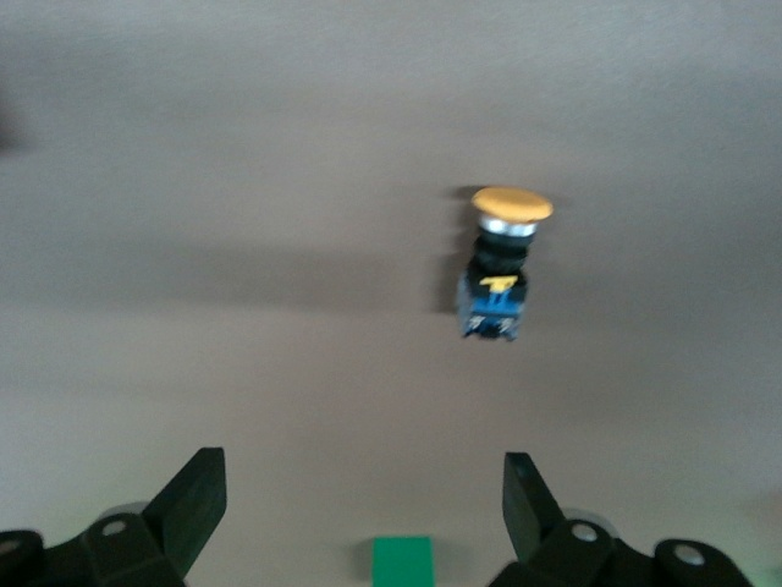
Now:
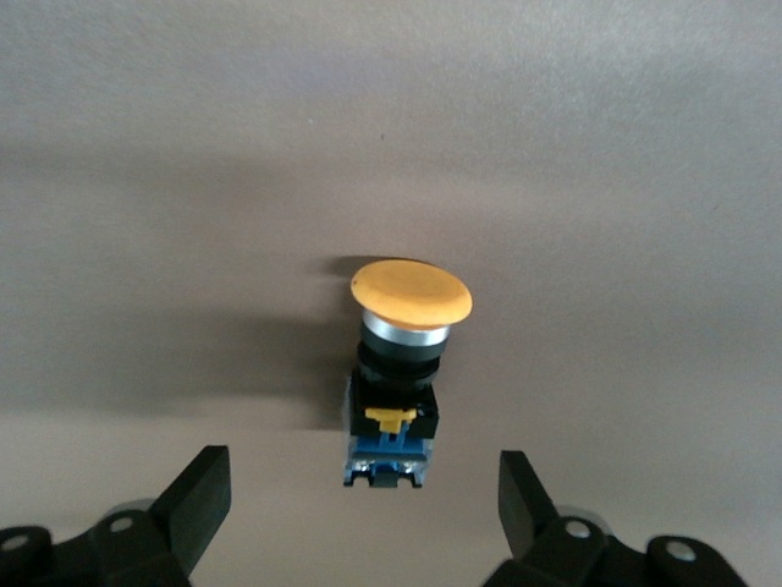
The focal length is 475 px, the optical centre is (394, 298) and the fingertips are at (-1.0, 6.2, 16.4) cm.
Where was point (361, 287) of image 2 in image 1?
[478, 199]
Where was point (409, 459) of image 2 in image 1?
[507, 317]
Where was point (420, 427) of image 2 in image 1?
[516, 293]
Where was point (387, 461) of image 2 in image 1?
[493, 320]
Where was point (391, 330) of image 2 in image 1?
[497, 225]
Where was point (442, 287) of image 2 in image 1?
[534, 200]
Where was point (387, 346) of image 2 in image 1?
[495, 237]
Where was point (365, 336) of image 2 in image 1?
[480, 233]
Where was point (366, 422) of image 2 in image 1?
[480, 288]
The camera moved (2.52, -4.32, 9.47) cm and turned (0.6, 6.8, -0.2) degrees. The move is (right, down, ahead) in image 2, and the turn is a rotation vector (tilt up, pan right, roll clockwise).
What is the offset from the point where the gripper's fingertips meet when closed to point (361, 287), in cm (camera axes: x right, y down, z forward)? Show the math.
Match in image 1: (478, 199)
Lens distortion: small
Corrected for the turn = (478, 199) rotated by (-0.6, -6.8, 0.2) degrees = (421, 206)
Shift in y = 206 − 287 = -81 px
Pixels from centre = 206 − 298 = -92 px
Depth = (focal length × move down − pixels from centre × move ahead) / shift = (475 × (-4.32) − (-92) × 9.47) / (-81) = (-2052 − (-871.24)) / (-81) = -1180.76 / (-81) = 14.6 cm
Right of the camera = (x − centre x) × depth / focal length = (361 − 394) × 14.6 / 475 = -1.0 cm
Down from the camera = (y − centre y) × depth / focal length = (287 − 298) × 14.6 / 475 = -0.3 cm
From the fingertips = (right, down, depth) − fingertips = (-1.0, -0.3, 14.6) − (-1.0, 6.2, 16.4) = (0.0, -6.5, -1.8) cm
Would closing now pinch that exact spot? no
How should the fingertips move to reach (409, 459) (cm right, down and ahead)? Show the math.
Match in image 1: (507, 317)
Lens distortion: small
Corrected for the turn = (507, 317) rotated by (-0.6, -6.8, 0.2) degrees = (449, 322)
Shift in y = 322 − 459 = -137 px
Pixels from centre = 322 − 298 = 24 px
Depth = (focal length × move down − pixels from centre × move ahead) / shift = (475 × (-4.32) − 24 × 9.47) / (-137) = (-2052 − 227.28) / (-137) = -2279.28 / (-137) = 16.6 cm
Right of the camera = (x − centre x) × depth / focal length = (409 − 394) × 16.6 / 475 = 0.5 cm
Down from the camera = (y − centre y) × depth / focal length = (459 − 298) × 16.6 / 475 = 5.6 cm
From the fingertips = (right, down, depth) − fingertips = (0.5, 5.6, 16.6) − (-1.0, 6.2, 16.4) = (1.5, -0.6, 0.2) cm
Would closing now pinch that exact spot? yes
